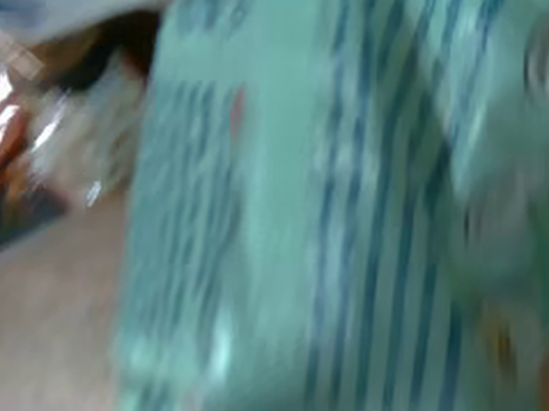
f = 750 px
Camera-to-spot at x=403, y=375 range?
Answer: approximately 0.082 m
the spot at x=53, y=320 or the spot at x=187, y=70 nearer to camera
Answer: the spot at x=187, y=70
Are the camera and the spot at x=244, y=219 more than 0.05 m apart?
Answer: yes
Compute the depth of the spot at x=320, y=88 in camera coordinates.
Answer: approximately 0.078 m
